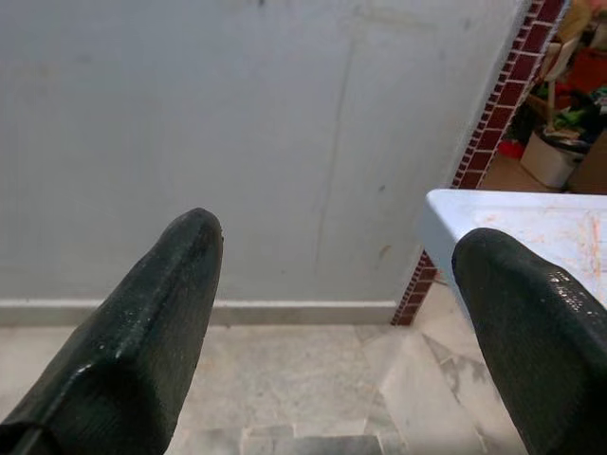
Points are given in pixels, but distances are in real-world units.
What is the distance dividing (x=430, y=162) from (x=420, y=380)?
562mm

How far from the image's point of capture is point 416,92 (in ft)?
2.55

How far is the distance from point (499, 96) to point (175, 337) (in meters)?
0.84

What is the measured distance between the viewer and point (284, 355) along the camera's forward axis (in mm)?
982

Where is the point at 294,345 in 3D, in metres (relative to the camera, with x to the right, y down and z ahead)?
(-0.019, 0.320, 1.013)

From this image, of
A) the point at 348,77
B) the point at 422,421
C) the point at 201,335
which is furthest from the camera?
the point at 422,421

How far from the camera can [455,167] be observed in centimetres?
87.6

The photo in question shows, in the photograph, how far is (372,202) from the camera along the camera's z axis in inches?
35.21

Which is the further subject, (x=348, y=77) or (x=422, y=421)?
(x=422, y=421)

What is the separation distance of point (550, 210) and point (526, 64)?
0.49 m

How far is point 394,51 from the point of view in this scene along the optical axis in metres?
0.72

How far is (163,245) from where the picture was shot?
7.9 cm

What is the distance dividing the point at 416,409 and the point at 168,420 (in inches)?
39.42

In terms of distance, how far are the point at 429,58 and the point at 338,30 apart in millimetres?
197

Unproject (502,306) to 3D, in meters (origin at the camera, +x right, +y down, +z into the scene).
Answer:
(0.042, 0.017, 0.079)

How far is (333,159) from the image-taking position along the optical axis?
2.691ft

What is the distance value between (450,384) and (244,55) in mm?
927

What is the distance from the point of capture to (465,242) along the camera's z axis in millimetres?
99

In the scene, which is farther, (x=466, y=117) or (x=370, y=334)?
(x=370, y=334)

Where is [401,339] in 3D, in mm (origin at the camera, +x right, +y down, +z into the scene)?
(284, 329, 1089)

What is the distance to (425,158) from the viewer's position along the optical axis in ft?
2.83

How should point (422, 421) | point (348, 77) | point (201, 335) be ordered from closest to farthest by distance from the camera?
point (201, 335) → point (348, 77) → point (422, 421)

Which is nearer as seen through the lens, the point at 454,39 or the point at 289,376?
the point at 454,39
